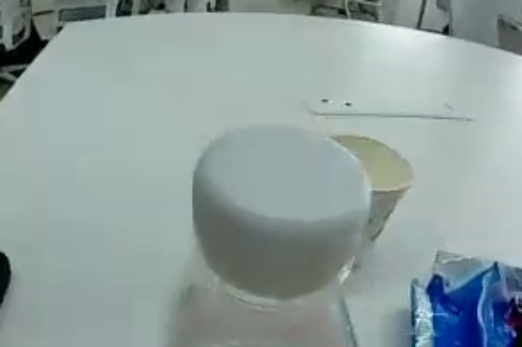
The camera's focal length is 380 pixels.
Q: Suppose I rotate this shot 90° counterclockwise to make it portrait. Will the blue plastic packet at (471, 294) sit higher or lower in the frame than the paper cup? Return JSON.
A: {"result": "higher"}
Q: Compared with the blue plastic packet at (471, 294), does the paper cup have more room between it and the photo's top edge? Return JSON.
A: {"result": "no"}
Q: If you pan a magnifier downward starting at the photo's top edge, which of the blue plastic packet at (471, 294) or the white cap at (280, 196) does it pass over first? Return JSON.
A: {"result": "the white cap"}
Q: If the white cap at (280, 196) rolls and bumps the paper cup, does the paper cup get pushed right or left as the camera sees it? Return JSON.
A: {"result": "right"}
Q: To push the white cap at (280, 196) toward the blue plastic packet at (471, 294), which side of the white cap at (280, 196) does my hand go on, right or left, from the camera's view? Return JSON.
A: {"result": "left"}
